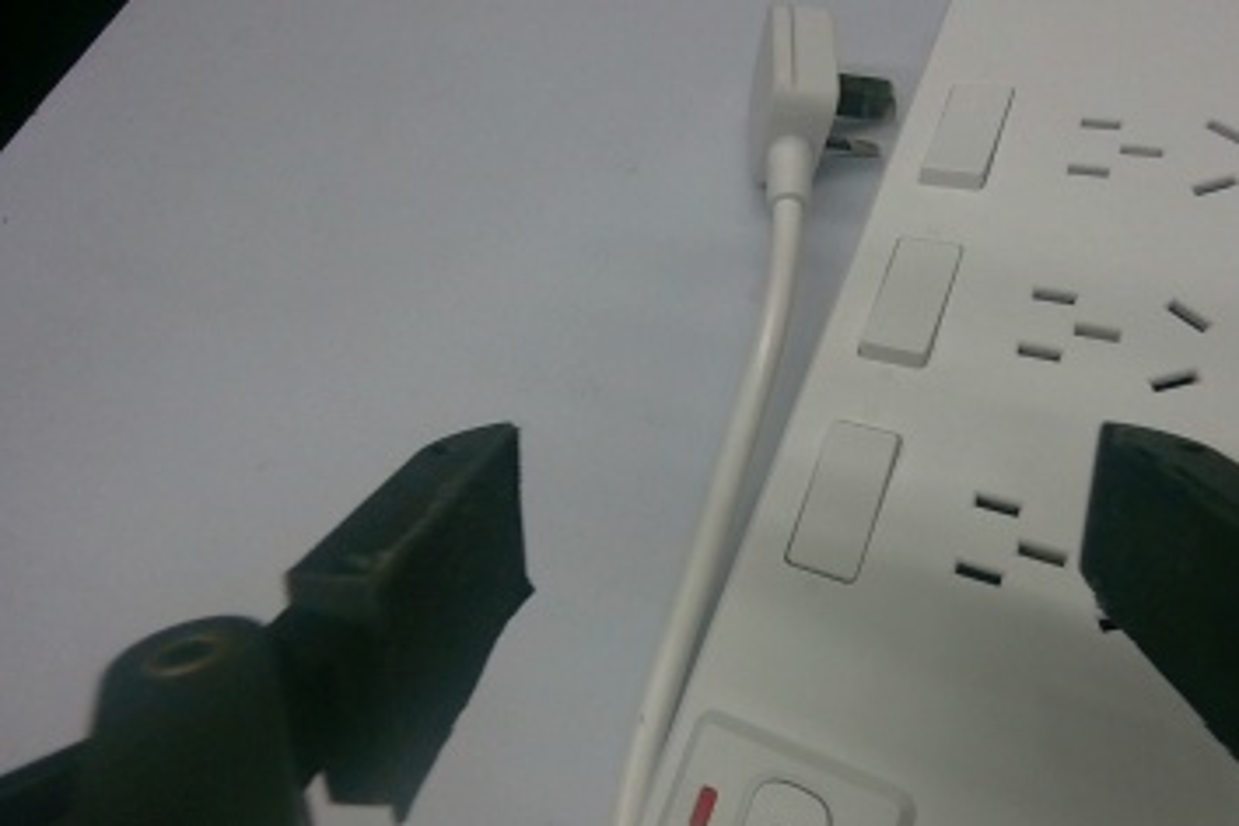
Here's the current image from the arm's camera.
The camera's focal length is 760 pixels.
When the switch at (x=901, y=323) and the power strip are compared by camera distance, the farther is the switch.
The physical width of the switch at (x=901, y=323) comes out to 1.3 cm.
